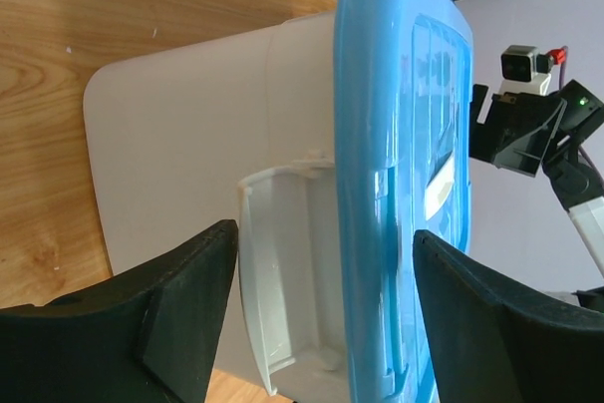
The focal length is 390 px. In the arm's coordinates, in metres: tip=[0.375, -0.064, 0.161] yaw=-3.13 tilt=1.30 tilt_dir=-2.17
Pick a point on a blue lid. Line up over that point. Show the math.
Blue lid: pixel (402, 33)
Going straight down, the gripper lands at: (323, 229)
Offset right in the image ≈ -0.010 m, after correcting for the viewing angle (in raw pixels, the point is right of the landing spot)
Offset up in the image ≈ 0.066 m
Image right, in the arm's axes = (cos(yaw), sin(yaw)) = (cos(-3.13), sin(-3.13)) = (-1.000, -0.012)
Image up, in the arm's axes = (-sin(yaw), cos(yaw)) = (0.012, -1.000)
Move = offset right * image right + offset up * image up = -0.010 * (-1.000, -0.012) + 0.066 * (0.012, -1.000) = (0.011, -0.066) m
Goal = tip + move = (0.375, -0.064) + (0.011, -0.066) = (0.386, -0.130) m
Distance to move = sqrt(0.011^2 + (-0.066)^2) = 0.067 m
Lined up already (within 0.02 m)? 0.067 >= 0.02, so no
